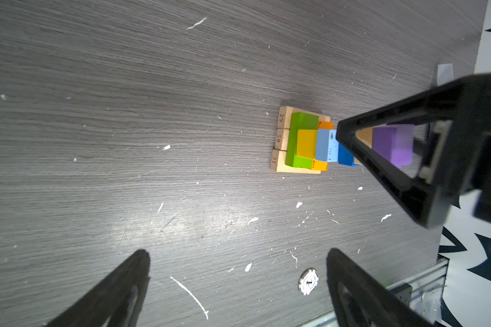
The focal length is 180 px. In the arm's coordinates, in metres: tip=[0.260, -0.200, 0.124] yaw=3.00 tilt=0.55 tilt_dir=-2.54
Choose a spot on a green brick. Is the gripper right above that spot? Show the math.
Green brick: pixel (304, 120)
Spot straight below the gripper: (189, 196)
Gap right in the picture ≈ 0.126 m
Gap up in the picture ≈ 0.077 m
Picture right, in the arm's axes = (cos(yaw), sin(yaw)) = (cos(3.00), sin(3.00)) = (-0.990, 0.141)
Picture up, in the arm's axes = (-sin(yaw), cos(yaw)) = (-0.141, -0.990)
Move = gap right × picture right + gap up × picture up = 0.126 × (-0.990, 0.141) + 0.077 × (-0.141, -0.990) = (-0.136, -0.058) m
Target = tip + move = (0.260, -0.200) + (-0.136, -0.058) = (0.124, -0.258) m
Length of the move = √((-0.136)² + (-0.058)²) = 0.148 m
Lined up (within 0.02 m)? 0.148 ≥ 0.02, so no
